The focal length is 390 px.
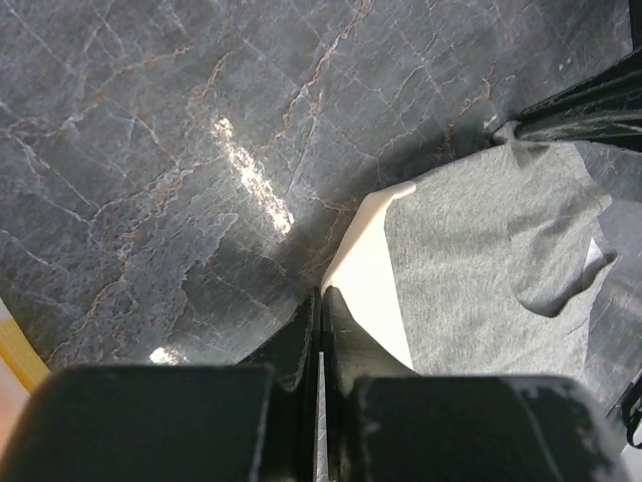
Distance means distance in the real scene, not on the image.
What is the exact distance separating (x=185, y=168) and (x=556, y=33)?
0.621 feet

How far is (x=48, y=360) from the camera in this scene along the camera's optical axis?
11.4 centimetres

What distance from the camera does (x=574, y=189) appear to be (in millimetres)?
235

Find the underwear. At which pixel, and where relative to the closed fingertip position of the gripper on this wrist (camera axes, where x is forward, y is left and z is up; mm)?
(471,251), offset (49, -75, 14)

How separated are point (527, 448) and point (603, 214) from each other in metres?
0.309

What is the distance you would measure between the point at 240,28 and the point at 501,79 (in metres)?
0.125

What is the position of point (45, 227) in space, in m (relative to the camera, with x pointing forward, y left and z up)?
(0.103, 0.075, 0.004)

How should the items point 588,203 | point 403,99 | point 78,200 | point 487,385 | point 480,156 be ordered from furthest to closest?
point 588,203 → point 480,156 → point 403,99 → point 78,200 → point 487,385

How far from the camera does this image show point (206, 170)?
0.399 feet

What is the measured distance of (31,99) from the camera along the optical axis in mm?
94

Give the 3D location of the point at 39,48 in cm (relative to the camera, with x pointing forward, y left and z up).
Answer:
(9.2, 6.8, 4.6)

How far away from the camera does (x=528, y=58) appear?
7.31 inches

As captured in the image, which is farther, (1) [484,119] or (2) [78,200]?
(1) [484,119]

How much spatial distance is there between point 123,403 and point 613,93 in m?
0.190

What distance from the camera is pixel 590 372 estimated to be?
1.188ft

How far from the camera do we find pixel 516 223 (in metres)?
0.215

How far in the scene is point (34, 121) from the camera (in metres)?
0.096

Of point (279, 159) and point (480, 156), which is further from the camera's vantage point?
point (480, 156)
